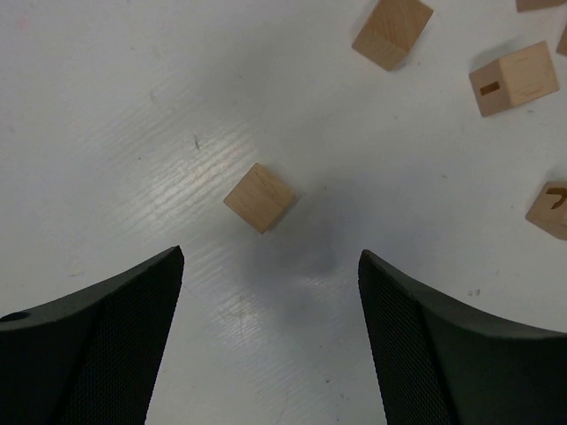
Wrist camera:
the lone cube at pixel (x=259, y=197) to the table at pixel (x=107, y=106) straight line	5 in
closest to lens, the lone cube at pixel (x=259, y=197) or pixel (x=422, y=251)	the lone cube at pixel (x=259, y=197)
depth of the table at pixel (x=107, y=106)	9 in
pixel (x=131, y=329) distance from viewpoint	4 in
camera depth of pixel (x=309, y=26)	9 in
